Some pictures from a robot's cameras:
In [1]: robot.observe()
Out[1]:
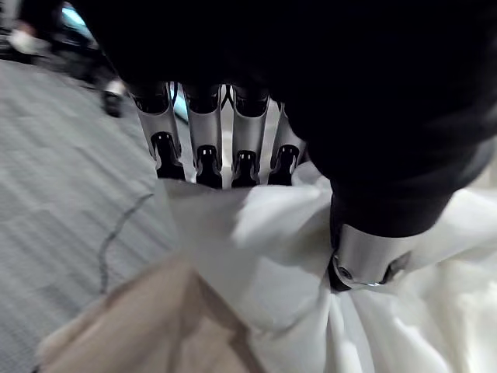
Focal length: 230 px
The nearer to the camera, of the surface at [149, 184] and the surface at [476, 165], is the surface at [476, 165].
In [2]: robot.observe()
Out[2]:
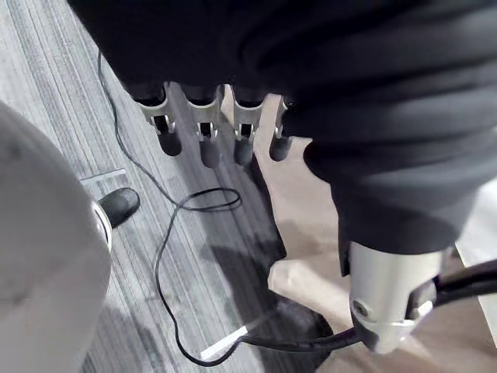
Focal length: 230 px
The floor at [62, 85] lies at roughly 560 millimetres from the camera.
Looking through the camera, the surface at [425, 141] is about 53 millimetres away.
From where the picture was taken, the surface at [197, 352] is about 556 millimetres away.
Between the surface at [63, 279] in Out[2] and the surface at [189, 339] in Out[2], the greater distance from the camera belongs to the surface at [189, 339] in Out[2].
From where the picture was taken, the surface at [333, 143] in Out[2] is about 63 millimetres away.
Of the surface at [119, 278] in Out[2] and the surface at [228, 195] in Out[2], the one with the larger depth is the surface at [228, 195] in Out[2].
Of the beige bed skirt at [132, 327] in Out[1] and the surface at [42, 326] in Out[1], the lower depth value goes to the beige bed skirt at [132, 327] in Out[1].
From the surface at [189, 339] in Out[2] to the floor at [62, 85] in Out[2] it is 672 millimetres.
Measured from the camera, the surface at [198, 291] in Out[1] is 139 millimetres away.
